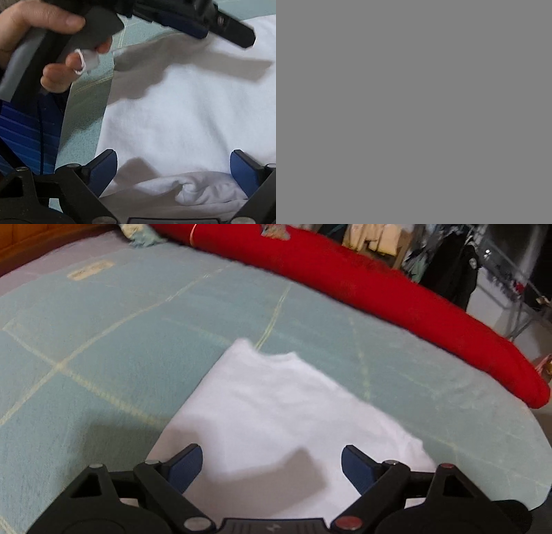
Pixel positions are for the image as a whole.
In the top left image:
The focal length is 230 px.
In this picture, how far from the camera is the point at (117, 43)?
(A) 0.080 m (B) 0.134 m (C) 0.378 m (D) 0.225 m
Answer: C
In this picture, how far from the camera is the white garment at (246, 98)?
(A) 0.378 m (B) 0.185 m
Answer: B
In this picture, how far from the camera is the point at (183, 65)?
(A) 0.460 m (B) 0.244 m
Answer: B
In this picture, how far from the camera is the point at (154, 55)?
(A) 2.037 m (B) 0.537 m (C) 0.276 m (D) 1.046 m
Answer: C
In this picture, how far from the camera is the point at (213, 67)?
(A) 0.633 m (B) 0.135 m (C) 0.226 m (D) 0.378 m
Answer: C
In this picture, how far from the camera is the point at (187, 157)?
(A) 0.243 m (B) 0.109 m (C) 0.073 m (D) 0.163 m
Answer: D
